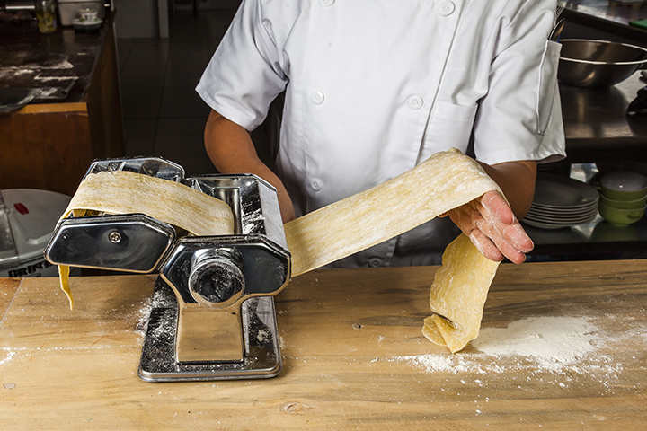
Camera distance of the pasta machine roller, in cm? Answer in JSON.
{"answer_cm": 76.4}
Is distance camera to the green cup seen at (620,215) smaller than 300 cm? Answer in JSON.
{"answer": true}
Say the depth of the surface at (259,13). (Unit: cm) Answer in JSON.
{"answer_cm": 108.5}
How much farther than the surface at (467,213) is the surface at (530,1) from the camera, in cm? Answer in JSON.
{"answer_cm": 13.0}
